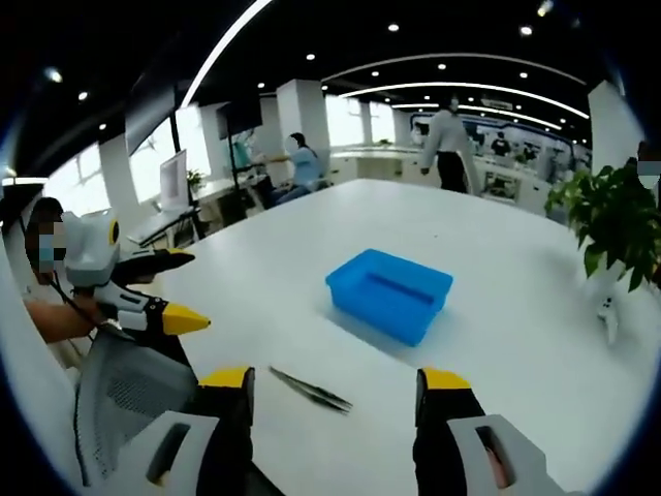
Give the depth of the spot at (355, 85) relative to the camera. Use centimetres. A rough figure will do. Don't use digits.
three hundred seventy centimetres
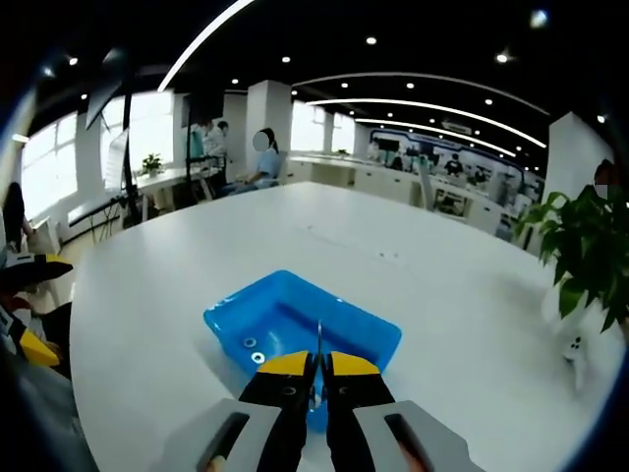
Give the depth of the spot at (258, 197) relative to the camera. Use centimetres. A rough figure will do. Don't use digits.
eighty-one centimetres
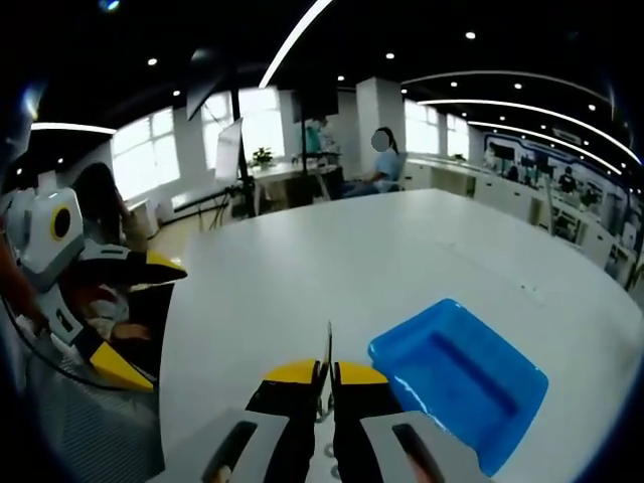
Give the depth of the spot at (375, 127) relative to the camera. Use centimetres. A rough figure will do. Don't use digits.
three hundred seventeen centimetres
